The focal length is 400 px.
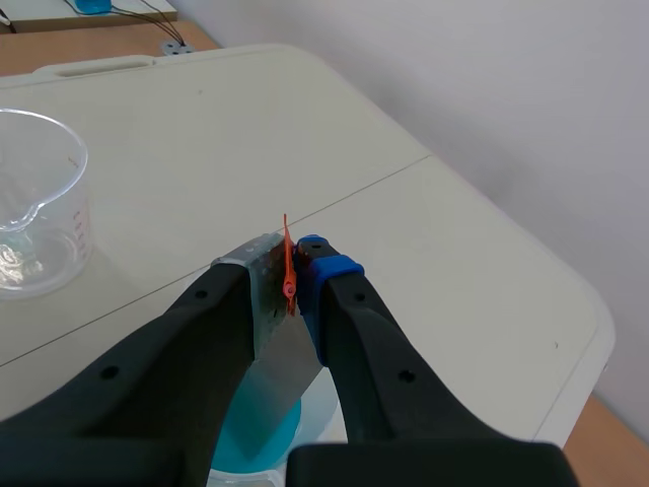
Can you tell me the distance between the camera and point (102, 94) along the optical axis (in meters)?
0.382

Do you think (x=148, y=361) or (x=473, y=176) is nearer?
(x=148, y=361)

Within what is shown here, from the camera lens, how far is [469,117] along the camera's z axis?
0.582 meters

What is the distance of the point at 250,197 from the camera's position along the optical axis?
14.09 inches

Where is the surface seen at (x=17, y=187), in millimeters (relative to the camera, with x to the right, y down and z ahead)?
(-210, -36, 263)

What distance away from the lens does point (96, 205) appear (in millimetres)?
309

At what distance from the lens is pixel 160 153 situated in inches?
14.21

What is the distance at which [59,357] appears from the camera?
234 millimetres

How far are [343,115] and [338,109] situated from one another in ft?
0.038

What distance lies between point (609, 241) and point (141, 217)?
0.560 meters

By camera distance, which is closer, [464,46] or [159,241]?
[159,241]

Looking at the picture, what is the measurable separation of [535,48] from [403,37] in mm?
197

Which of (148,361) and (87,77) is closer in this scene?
(148,361)

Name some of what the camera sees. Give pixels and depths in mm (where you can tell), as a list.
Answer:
- metal plate (279, 349)
- orange handle (289, 267): 123 mm

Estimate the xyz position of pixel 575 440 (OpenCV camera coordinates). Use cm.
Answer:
(35.9, 29.3, 57.5)

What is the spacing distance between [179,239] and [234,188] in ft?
0.246

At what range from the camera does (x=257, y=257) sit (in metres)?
0.108

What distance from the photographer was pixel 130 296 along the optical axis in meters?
0.270
